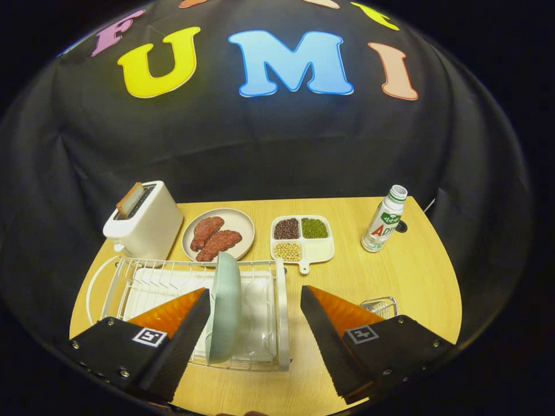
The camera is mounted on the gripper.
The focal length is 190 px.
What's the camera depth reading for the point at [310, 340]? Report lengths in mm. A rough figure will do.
approximately 265mm
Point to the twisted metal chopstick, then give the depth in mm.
I can't find the twisted metal chopstick in this picture.
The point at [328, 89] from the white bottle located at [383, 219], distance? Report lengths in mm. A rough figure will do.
approximately 443mm
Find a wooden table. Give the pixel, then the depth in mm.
[402, 277], 354mm
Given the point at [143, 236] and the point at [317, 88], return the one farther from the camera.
the point at [317, 88]
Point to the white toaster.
[145, 222]
